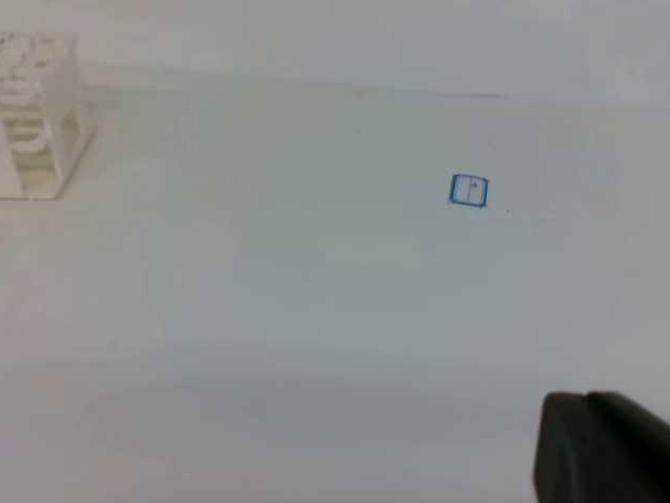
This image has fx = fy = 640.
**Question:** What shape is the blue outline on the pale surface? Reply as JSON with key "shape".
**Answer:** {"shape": "rectangle"}

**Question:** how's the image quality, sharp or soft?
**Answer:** It's fairly soft and low in contrast, with the nearest dark object clearly blurred.

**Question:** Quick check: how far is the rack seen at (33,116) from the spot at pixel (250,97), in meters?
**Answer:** 0.159 m.

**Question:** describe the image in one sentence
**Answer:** A mostly empty pale surface with a small blue outlined rectangle on it, a white rack-like structure at the upper left edge and a blurry dark object in the bottom right corner.

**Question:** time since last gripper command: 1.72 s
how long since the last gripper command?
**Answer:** 1.72 s

